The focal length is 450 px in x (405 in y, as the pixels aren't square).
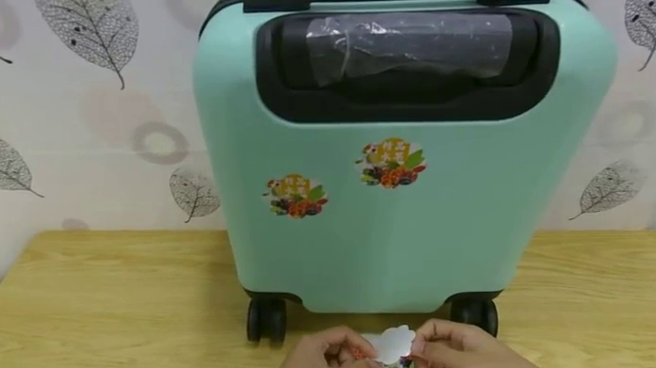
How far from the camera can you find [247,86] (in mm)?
319

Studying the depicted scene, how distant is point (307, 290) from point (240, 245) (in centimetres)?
9.9

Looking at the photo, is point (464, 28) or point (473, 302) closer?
point (464, 28)

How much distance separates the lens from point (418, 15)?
0.311 m

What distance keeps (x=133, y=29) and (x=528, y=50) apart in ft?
1.273

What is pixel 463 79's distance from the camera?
322 millimetres

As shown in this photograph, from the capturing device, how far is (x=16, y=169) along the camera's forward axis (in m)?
0.611

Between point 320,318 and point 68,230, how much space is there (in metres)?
0.436

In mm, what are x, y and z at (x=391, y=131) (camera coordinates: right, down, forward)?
(48, -43, 348)

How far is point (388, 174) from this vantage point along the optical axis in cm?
36.9

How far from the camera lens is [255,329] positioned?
51.0cm

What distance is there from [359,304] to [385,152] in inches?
9.18

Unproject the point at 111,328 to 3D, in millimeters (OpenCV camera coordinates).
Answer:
(-280, 207, 544)

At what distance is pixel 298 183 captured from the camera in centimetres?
37.6

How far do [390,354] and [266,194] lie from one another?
0.209 meters

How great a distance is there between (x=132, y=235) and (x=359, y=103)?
1.681ft

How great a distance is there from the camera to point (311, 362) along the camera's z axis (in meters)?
0.397

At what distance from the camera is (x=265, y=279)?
1.553ft

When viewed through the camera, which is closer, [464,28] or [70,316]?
[464,28]

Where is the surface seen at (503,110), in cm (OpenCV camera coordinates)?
(12.6, -5.8, 33.6)
